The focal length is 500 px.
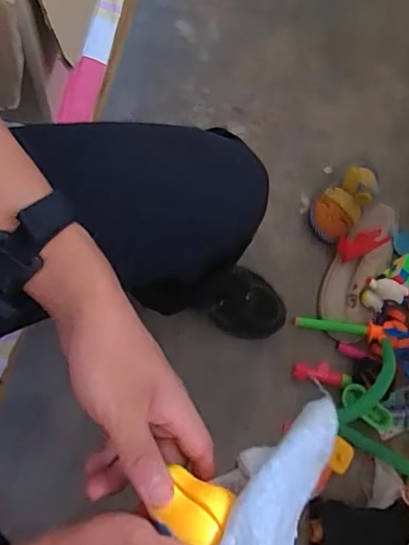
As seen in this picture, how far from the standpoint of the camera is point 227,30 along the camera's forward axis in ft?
3.23

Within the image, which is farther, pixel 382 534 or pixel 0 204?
pixel 382 534

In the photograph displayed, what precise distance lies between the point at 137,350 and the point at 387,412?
614 millimetres

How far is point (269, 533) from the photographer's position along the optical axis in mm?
321

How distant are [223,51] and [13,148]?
0.76 m

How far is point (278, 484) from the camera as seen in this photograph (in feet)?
1.09

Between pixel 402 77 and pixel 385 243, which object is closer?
pixel 385 243

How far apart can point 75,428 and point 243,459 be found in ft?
1.87

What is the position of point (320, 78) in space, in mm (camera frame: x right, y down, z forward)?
(249, -413, 988)

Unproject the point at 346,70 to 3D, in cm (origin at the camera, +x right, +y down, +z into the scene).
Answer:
(30.6, -43.2, 98.4)

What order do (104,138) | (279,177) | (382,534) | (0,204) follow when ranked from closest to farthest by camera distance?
(0,204), (104,138), (382,534), (279,177)

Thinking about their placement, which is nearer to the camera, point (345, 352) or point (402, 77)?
point (345, 352)

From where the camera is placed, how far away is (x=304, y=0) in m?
1.02

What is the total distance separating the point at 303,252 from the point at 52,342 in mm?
447

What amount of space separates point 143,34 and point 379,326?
0.72 m

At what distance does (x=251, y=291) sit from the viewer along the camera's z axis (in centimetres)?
82.8

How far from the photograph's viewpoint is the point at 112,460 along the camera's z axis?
0.38 meters

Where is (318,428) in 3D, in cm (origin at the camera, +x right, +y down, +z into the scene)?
(7.8, 9.8, 36.5)

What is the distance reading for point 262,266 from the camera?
3.109 feet

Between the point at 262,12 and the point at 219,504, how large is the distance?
978 millimetres

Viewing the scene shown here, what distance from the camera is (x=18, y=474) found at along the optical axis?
0.85 meters

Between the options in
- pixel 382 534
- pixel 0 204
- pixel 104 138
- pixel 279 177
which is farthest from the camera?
pixel 279 177

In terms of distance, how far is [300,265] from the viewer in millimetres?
921
